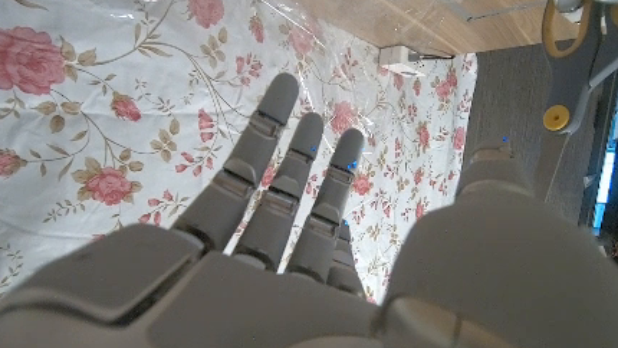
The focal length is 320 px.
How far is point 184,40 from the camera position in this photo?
0.586 meters

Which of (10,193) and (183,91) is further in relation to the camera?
(183,91)

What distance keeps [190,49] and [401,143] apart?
654 millimetres

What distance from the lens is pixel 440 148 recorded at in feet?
3.641

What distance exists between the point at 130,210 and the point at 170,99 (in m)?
0.188

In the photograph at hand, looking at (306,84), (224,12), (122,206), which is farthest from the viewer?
(306,84)

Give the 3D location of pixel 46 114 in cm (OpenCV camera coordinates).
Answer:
(-36.8, -7.5, 48.5)

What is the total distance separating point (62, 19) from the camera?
48.3 cm

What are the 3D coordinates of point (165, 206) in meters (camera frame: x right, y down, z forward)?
(-0.256, 0.056, 0.596)

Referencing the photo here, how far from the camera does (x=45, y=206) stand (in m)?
0.483

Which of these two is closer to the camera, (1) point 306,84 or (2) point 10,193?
(2) point 10,193

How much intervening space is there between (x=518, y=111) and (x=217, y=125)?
1.823 meters

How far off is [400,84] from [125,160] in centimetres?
75.4

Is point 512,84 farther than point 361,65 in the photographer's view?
Yes

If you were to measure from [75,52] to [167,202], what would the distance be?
24.4 cm

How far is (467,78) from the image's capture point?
3.742 feet

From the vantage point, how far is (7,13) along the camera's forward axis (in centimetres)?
45.0

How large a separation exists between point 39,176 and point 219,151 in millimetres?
268

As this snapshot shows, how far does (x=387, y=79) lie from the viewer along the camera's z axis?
932 mm

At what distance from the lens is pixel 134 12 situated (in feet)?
1.756

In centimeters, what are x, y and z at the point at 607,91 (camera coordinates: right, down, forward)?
(150.1, -38.2, 153.3)

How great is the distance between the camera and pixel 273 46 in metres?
0.688

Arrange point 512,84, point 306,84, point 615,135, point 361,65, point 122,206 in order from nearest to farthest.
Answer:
point 122,206, point 306,84, point 361,65, point 615,135, point 512,84
